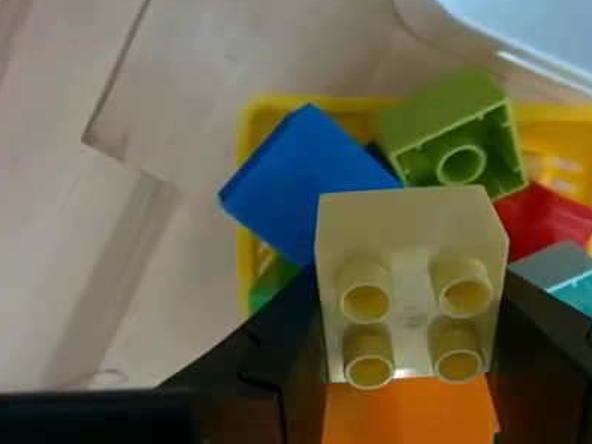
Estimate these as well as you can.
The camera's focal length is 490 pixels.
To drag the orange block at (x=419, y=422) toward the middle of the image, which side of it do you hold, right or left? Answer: left
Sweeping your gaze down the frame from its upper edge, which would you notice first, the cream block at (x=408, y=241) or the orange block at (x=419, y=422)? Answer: the cream block
